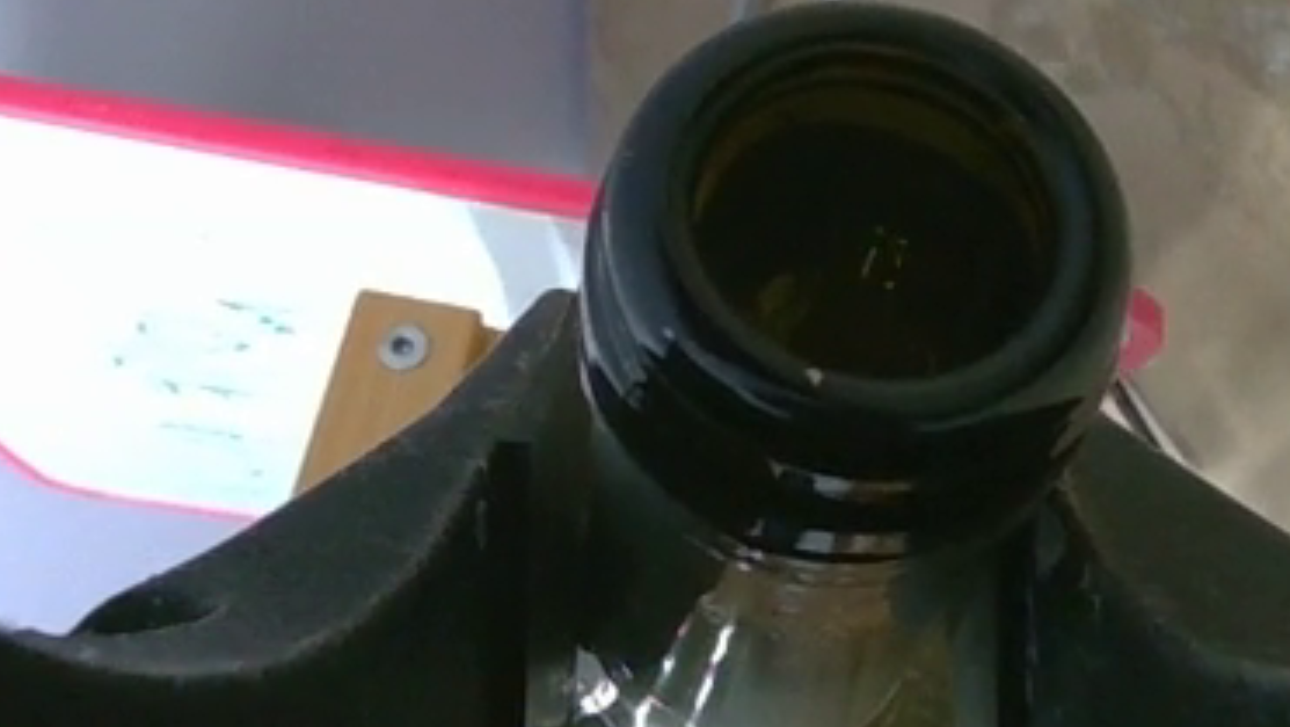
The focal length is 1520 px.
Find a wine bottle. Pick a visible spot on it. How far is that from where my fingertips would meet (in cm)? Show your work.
Where the fingertips would meet: pixel (770, 325), depth ≈ 15.0 cm
Wine bottle: pixel (853, 248), depth ≈ 10.8 cm
Ahead = object depth - fingertip depth = 10.8 - 15.0 = -4.2 cm
Right of the fingertips ≈ 0.6 cm
Down from the fingertips ≈ -1.0 cm
Straight-line distance = √(ahead² + right² + down²) = √((-4.2)² + 0.6² + (-1.0)²) = 4.4 cm
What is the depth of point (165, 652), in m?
0.06
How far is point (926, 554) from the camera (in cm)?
9.5
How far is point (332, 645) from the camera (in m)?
0.06
